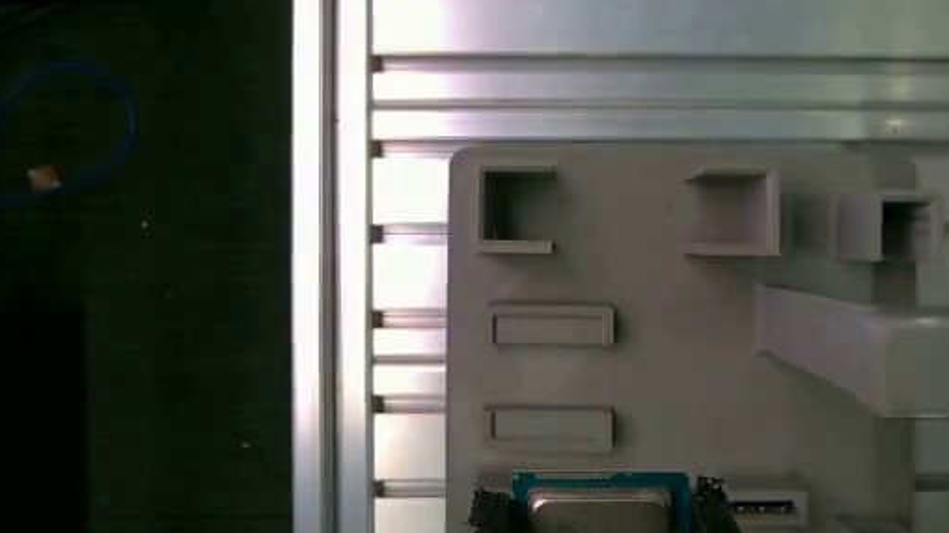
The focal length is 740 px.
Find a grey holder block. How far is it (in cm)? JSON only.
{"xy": [903, 362], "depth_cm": 20.2}
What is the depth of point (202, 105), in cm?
119.3
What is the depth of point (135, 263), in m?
1.19
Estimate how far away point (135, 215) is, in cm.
119.0
